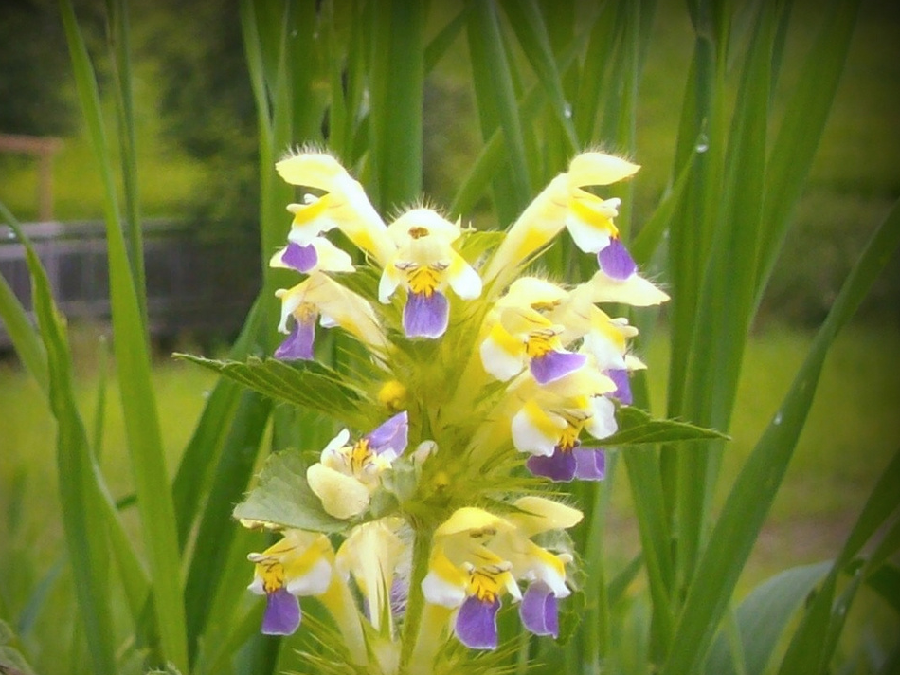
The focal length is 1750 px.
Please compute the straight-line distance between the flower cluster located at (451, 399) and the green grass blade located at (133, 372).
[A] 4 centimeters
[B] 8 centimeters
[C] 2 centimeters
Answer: B
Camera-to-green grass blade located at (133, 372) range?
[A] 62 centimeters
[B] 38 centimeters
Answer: B
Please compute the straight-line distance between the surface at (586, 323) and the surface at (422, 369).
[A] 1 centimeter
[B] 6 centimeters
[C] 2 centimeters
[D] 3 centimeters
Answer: D
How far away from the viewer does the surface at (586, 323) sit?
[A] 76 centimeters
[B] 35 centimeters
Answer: B
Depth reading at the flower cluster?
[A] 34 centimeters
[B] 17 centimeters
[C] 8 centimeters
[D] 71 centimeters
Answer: A
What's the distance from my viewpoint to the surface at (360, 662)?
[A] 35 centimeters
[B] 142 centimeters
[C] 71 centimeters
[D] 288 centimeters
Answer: A
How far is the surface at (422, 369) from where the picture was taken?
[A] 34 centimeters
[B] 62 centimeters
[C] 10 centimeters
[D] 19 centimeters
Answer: A
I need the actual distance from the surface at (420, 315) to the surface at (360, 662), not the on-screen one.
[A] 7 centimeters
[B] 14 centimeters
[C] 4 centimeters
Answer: A
